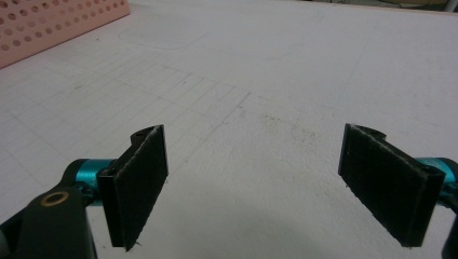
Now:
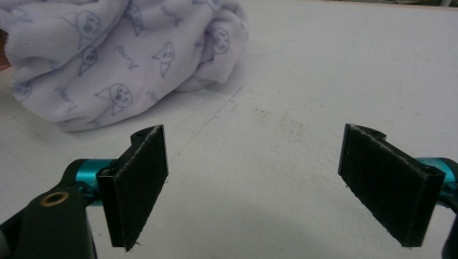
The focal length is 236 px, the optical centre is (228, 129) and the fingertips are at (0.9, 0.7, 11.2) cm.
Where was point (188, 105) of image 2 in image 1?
[195, 110]
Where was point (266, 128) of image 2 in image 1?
[276, 137]
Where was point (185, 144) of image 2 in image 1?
[192, 151]
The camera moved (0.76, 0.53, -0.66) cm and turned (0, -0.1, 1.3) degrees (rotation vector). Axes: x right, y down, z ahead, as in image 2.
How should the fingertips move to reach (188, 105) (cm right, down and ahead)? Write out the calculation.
Same point in image 1: (195, 110)
Lens distortion: small
Without the rotation = (195, 110) rotated by (0, 0.1, -1.3) degrees = (195, 111)
Shift in x = 195 - 188 = 7 px, too small to triangulate
Depth ≈ 22.1 cm
Right of the camera = (x - centre x) · depth / focal length = (188 - 228) · 22.1 / 236 = -3.7 cm
Down from the camera = (y - centre y) · depth / focal length = (105 - 129) · 22.1 / 236 = -2.2 cm
From the fingertips = (right, down, depth) - fingertips = (-3.7, -2.2, 22.1) - (0.9, 0.7, 11.2) = (-4.6, -2.9, 10.9) cm
Between the fingers? no
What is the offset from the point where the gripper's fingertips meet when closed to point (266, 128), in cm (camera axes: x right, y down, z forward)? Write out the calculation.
Same point in image 1: (276, 137)
Lens distortion: small
Without the rotation = (276, 137) rotated by (0, 0.1, -1.3) degrees = (277, 136)
Shift in x = 277 - 266 = 11 px
Pixels from centre = 277 - 228 = 49 px
Depth = (focal length · move right - pixels from centre · move ahead) / shift = (236 · 0.76 - 49 · (-0.66)) / 11 = (179.36 - (-32.34)) / 11 = 211.7 / 11 = 19.2 cm
Right of the camera = (x - centre x) · depth / focal length = (266 - 228) · 19.2 / 236 = 3.1 cm
Down from the camera = (y - centre y) · depth / focal length = (128 - 129) · 19.2 / 236 = -0.1 cm
From the fingertips = (right, down, depth) - fingertips = (3.1, -0.1, 19.2) - (0.9, 0.7, 11.2) = (2.2, -0.8, 8.0) cm
Between the fingers? no
